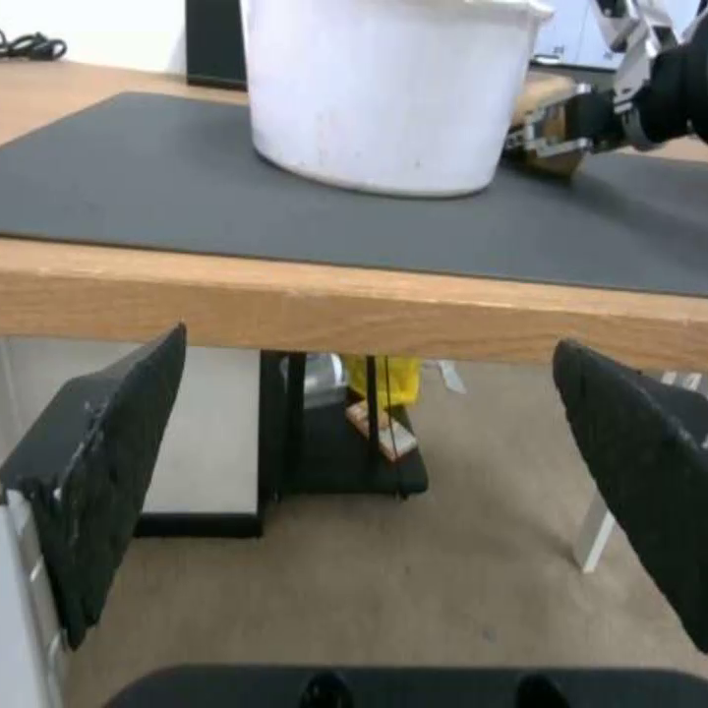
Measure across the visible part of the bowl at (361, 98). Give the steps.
True span ≈ 18.9 cm
Opposite edges: (249, 98), (517, 98)
Span in the image = 517 − 249 = 268 px
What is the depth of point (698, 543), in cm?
8.1
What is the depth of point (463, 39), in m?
0.281
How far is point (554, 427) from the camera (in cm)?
160.7
